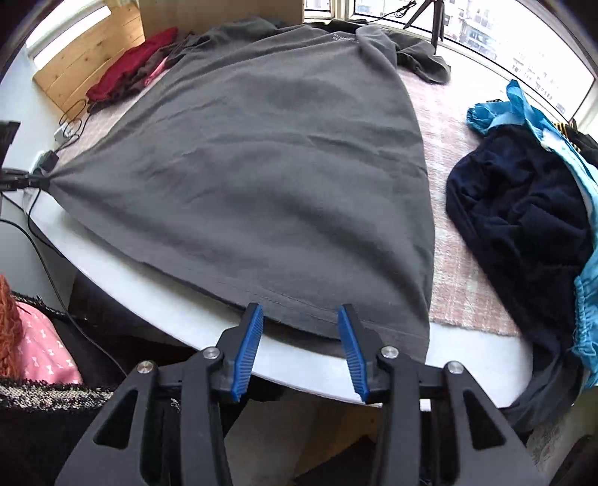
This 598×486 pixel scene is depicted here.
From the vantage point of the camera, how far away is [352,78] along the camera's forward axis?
207mm

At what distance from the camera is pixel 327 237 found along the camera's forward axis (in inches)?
6.20

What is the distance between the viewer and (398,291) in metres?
0.143

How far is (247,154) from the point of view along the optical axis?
177 mm

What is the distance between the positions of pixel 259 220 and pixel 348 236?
0.066m

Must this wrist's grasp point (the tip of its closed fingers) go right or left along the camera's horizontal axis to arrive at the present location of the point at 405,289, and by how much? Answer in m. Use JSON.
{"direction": "right", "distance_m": 0.071}

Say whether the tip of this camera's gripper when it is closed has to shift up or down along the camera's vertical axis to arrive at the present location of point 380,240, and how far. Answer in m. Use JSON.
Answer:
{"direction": "up", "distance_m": 0.042}

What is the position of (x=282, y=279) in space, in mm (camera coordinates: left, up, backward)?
(11, -20, -154)

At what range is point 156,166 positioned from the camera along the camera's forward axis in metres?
0.198

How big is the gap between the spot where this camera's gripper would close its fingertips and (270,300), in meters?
0.029

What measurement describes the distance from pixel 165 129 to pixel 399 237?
0.922 feet

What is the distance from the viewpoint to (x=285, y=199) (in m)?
0.164

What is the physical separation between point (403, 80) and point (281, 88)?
0.566ft

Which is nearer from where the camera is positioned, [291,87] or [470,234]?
[470,234]

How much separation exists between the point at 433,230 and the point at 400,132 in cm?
10.2

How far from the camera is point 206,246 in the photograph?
16.6cm

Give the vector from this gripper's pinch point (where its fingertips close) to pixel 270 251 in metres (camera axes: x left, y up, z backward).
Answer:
(0.021, 0.035, -0.031)

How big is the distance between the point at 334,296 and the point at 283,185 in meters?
0.087

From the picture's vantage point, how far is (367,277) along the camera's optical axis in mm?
148

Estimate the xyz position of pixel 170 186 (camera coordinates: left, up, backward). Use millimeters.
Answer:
(122, 59, -188)

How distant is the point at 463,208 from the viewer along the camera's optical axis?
0.151 metres

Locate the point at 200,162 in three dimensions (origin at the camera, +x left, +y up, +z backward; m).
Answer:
(0.090, 0.079, -0.186)

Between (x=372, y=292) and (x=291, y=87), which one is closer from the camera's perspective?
(x=372, y=292)

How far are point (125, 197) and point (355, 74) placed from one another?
0.967 ft

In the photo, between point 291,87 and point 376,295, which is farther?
point 291,87
